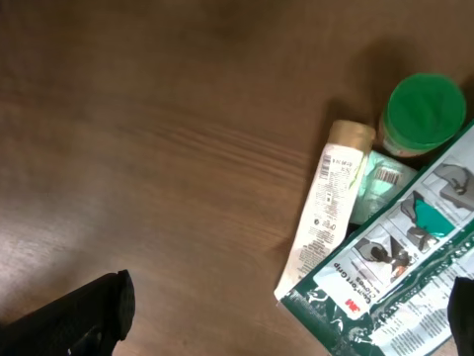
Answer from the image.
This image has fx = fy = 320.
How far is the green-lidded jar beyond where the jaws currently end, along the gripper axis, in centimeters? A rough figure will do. 21
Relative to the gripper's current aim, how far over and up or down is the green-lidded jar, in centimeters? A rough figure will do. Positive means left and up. -12, 0
